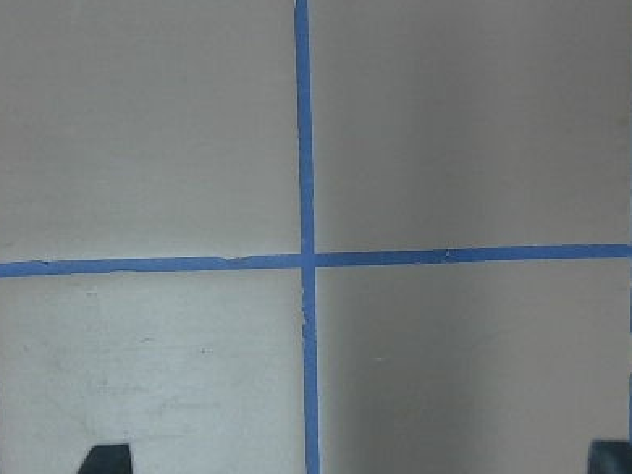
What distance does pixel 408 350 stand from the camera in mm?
548

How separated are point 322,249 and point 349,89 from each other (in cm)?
11.5

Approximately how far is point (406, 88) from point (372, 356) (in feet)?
0.63

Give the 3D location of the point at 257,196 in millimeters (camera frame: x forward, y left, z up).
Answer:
(542, 42, 29)

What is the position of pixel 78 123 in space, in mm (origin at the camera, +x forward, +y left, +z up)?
(537, 168, 80)

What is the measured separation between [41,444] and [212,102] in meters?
0.28

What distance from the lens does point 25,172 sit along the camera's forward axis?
0.54 m

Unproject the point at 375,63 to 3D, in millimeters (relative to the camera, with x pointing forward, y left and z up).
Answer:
(541, -42, 122)

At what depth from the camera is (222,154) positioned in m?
0.54

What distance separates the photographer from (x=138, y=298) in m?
0.54

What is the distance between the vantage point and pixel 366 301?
0.55 m

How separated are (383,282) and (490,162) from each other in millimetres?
114

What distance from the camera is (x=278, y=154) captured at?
0.54 m

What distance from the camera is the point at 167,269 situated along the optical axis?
542 millimetres

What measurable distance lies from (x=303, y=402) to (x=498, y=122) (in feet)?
0.80

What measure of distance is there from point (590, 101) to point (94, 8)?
0.36m

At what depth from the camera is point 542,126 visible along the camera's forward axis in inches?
21.47

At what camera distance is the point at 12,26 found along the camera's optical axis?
53.4 centimetres
